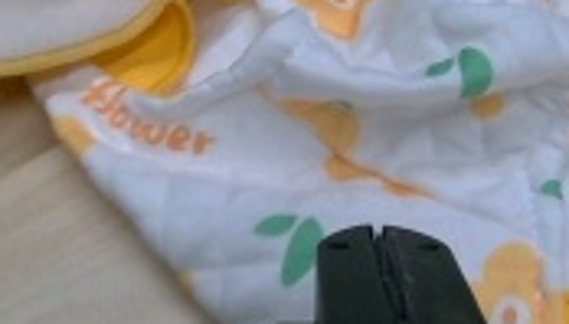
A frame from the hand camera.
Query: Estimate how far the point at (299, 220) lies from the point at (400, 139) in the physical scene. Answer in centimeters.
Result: 2.9 cm
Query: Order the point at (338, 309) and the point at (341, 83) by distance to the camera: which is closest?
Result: the point at (338, 309)
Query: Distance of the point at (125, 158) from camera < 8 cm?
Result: no
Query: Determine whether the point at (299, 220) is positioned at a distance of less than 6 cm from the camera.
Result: no
